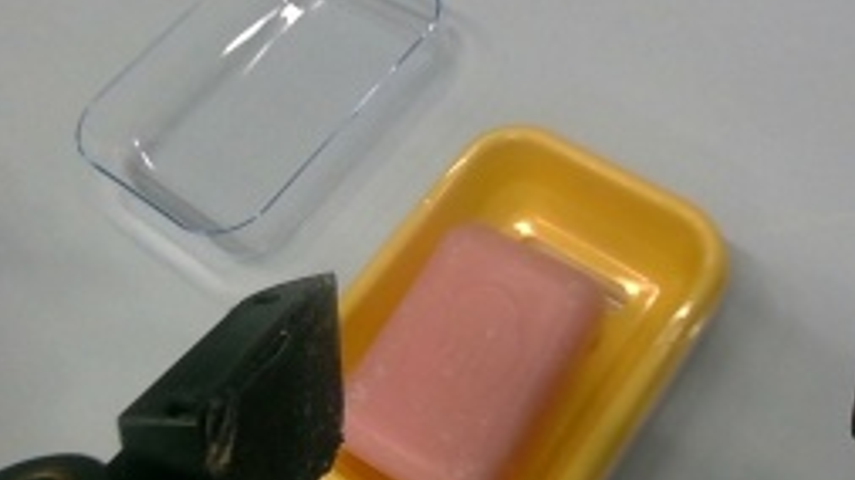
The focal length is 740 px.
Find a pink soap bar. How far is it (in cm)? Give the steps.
Position in the image: (484, 332)
Opposite edges: (391, 320), (541, 406)
Size in pixels = √((541 − 391)² + (406 − 320)²) = 173 px
Real size ≈ 5.0 cm
Distance from the camera = focal length × real size / size in pixels = 740 × 5.0 / 173 = 21.4 cm
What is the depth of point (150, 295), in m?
0.273
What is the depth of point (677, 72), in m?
0.287
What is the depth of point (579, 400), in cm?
21.1
